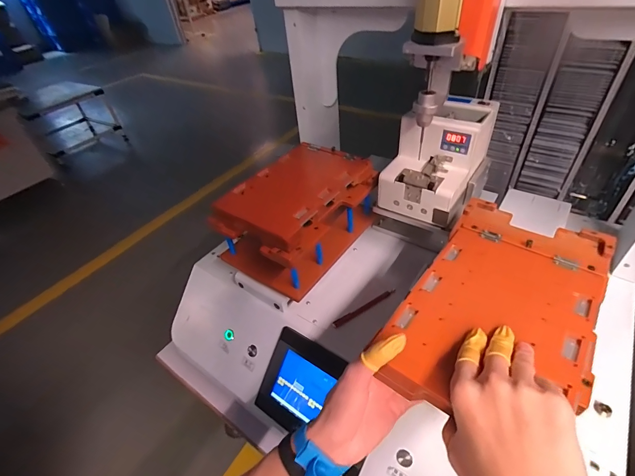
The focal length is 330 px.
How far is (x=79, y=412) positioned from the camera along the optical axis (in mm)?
973

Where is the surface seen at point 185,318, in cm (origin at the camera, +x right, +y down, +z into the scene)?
(-26.7, 16.2, 67.3)

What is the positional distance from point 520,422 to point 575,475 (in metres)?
0.035

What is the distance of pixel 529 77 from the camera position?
1.061m

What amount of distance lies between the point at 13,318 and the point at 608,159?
224.5cm

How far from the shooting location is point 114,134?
243.9cm

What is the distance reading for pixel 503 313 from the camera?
1.118 ft

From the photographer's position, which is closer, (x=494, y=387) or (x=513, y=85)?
(x=494, y=387)

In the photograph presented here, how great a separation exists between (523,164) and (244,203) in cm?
114.0

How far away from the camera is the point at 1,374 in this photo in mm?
987

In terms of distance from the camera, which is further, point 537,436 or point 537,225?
point 537,225

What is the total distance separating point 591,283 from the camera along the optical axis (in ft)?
1.191

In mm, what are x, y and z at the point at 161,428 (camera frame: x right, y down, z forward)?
(-493, 601, 1049)

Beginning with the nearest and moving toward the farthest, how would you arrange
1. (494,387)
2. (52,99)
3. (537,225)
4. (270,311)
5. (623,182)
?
(494,387) < (270,311) < (537,225) < (623,182) < (52,99)

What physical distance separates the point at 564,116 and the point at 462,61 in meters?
0.927

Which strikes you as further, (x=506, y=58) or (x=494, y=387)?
(x=506, y=58)

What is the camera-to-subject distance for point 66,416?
0.953 m

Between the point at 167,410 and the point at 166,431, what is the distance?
0.193 ft

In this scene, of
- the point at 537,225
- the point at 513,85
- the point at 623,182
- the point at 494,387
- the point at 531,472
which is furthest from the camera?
the point at 513,85

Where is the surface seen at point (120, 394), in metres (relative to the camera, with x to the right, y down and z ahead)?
(-0.629, 0.500, 1.061)

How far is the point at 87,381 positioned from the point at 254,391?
2.617 feet

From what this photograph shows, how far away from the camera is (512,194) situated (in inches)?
27.97

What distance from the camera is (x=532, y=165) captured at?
48.32 inches
